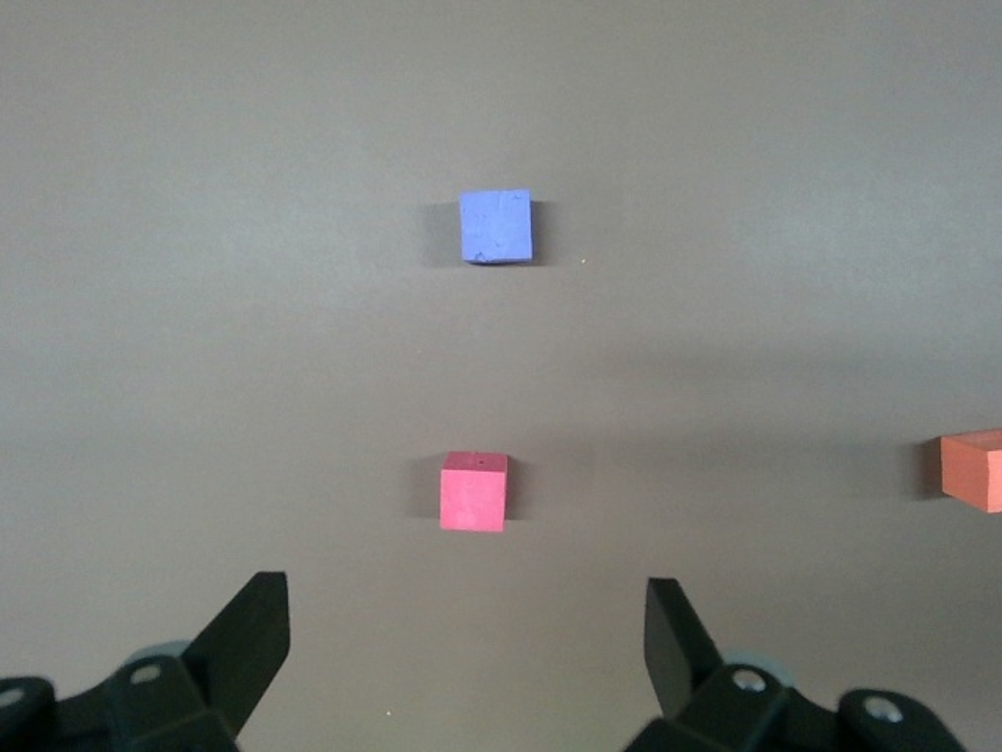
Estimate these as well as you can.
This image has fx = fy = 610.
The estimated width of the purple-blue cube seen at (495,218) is 2.3 inches.
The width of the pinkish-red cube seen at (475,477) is 2.3 inches.
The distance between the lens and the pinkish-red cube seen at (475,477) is 22.1 inches.
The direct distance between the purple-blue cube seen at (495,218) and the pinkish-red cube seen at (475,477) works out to 9.1 inches.
